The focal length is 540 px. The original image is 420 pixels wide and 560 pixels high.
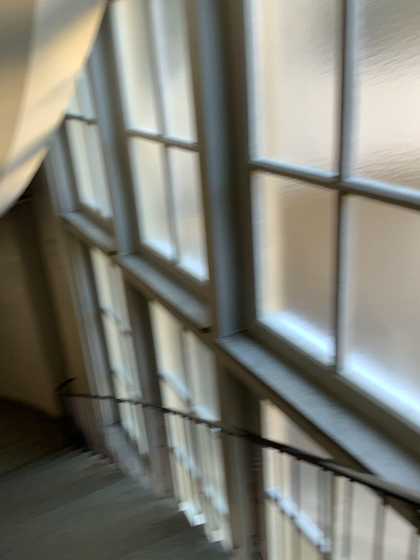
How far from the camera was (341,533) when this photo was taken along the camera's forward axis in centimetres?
269

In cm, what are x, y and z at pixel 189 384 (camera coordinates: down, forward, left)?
(78, 399, 15)

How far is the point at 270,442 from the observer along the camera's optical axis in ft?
10.2

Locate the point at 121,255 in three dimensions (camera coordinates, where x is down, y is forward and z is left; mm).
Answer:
(-187, 4129, 687)

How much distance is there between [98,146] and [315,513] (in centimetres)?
289

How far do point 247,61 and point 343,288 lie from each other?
114 cm

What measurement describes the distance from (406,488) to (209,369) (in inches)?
57.5

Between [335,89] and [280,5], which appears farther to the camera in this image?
[280,5]

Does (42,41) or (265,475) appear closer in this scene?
(42,41)

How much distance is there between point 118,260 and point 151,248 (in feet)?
0.90

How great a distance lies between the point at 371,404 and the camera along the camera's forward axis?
2259mm

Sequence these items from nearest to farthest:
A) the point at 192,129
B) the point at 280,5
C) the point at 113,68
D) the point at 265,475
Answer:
the point at 280,5
the point at 192,129
the point at 265,475
the point at 113,68

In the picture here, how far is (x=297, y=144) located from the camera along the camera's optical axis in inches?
90.4

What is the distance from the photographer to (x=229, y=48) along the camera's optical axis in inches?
97.9

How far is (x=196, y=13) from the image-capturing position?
7.99 feet

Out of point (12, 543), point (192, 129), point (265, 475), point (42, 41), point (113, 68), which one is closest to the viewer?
point (42, 41)

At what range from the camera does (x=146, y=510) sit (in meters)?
4.18

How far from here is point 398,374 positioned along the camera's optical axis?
94.0 inches

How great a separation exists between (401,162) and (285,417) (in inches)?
52.7

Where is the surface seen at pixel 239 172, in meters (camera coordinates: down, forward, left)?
(-0.53, 2.62, -0.15)

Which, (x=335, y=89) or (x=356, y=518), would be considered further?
(x=356, y=518)

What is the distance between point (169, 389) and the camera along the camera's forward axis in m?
4.58

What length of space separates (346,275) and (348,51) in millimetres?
834
